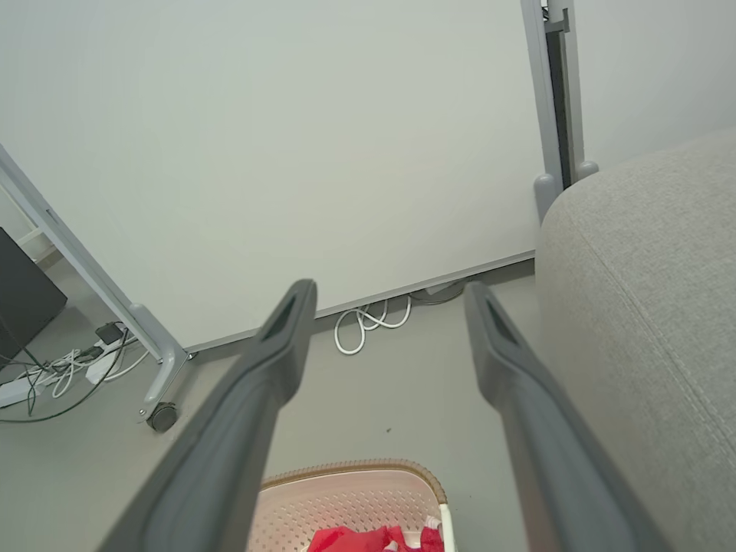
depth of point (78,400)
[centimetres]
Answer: 113.9cm.
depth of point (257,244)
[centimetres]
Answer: 80.2cm.
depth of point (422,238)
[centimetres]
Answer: 77.5cm.
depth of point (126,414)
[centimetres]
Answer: 99.2cm.
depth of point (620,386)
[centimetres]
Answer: 26.0cm.
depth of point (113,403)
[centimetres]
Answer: 105.9cm.
